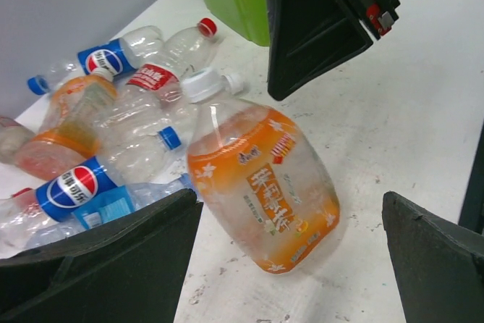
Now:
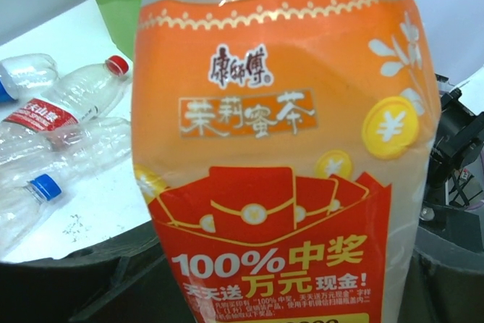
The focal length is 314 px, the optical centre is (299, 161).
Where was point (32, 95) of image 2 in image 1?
[145, 62]
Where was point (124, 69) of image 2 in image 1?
[213, 31]
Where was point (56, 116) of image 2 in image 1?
[161, 75]
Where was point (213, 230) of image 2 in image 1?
moved
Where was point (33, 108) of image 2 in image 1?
[143, 71]
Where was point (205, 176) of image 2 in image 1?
out of view
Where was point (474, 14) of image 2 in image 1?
out of view
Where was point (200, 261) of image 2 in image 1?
moved
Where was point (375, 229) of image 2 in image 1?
moved
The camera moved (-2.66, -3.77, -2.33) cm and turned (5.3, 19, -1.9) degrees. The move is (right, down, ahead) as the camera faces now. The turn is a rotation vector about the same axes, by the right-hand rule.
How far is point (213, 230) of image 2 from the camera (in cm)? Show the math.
Match in image 1: it moved, so can't triangulate
Depth ≈ 5.8 cm
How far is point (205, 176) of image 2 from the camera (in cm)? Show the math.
Match in image 1: out of view, so can't triangulate
Depth ≈ 5.4 cm
